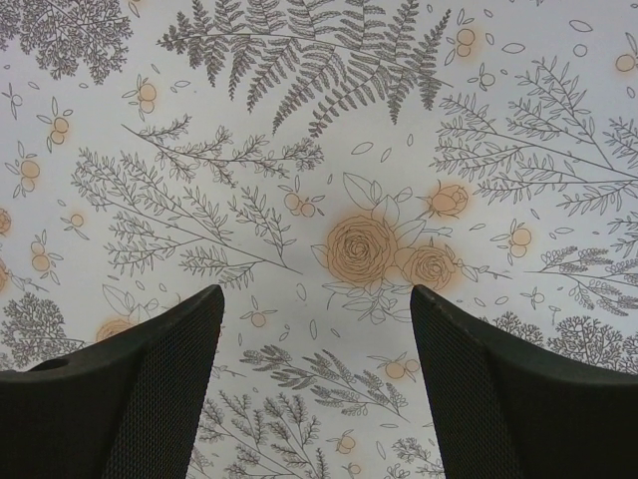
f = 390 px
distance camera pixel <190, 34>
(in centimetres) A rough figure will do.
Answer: About 22 cm from the camera.
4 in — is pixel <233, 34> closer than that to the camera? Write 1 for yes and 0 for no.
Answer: 0
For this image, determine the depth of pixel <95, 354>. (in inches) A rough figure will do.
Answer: The camera is 3 in from pixel <95, 354>.
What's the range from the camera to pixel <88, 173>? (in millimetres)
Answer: 241 mm or so.
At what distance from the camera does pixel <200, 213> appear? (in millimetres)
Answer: I'd estimate 236 mm.
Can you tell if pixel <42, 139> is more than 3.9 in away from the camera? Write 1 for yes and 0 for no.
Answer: 1
